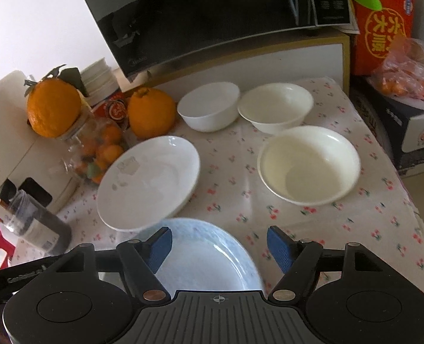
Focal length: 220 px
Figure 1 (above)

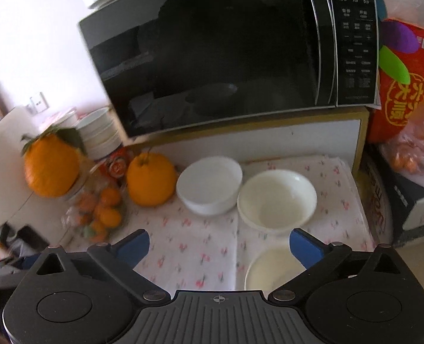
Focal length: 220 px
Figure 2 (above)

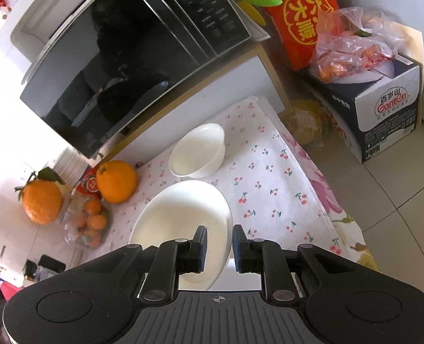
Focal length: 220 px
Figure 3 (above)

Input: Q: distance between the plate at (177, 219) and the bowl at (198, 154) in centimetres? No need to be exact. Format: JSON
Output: {"estimate_cm": 24}
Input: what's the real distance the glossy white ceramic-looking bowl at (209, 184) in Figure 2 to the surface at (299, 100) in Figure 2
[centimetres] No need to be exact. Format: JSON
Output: {"estimate_cm": 21}
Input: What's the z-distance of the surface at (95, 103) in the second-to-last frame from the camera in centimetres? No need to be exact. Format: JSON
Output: {"estimate_cm": 59}
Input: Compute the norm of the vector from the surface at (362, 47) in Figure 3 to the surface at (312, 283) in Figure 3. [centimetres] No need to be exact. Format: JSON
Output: {"estimate_cm": 46}
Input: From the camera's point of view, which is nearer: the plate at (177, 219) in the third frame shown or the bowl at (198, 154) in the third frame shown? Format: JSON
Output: {"estimate": "plate"}
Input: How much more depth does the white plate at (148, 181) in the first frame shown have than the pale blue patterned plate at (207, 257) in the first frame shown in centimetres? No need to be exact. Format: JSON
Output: {"estimate_cm": 12}
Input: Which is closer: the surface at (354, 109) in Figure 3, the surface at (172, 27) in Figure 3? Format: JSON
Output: {"estimate": "surface at (172, 27) in Figure 3"}
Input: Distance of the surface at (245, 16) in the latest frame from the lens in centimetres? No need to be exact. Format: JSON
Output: {"estimate_cm": 34}
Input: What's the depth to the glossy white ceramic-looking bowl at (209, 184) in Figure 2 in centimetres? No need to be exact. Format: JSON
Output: {"estimate_cm": 39}
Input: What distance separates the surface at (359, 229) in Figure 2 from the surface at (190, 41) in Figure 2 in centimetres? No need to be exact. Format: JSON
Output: {"estimate_cm": 36}
